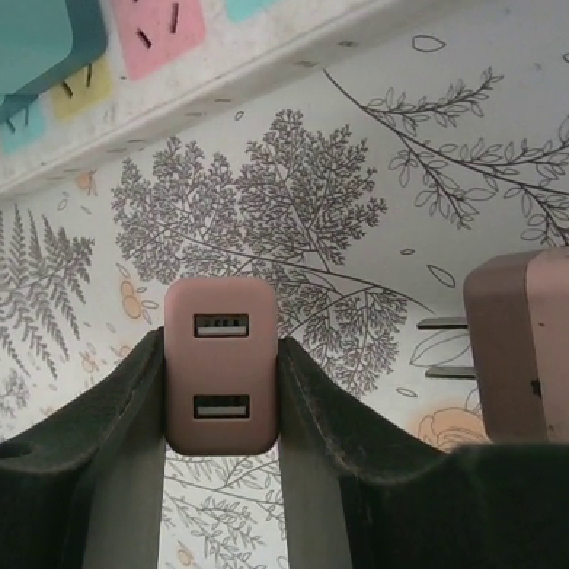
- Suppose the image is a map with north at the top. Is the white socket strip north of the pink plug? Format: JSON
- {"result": "yes"}
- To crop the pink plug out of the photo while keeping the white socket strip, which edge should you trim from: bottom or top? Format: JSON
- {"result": "bottom"}
